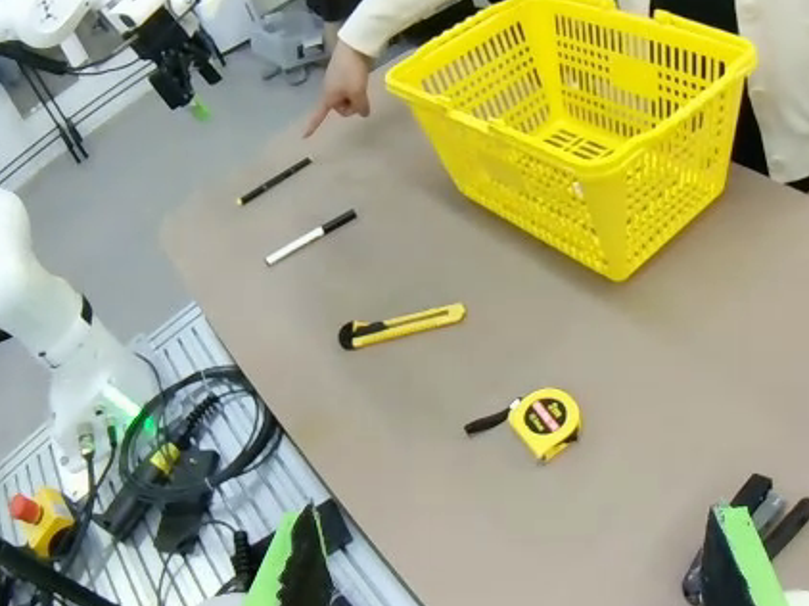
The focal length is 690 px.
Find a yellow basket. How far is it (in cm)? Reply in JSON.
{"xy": [576, 116], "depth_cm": 91.2}
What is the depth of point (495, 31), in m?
0.825
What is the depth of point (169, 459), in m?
0.862
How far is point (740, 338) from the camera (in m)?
0.640
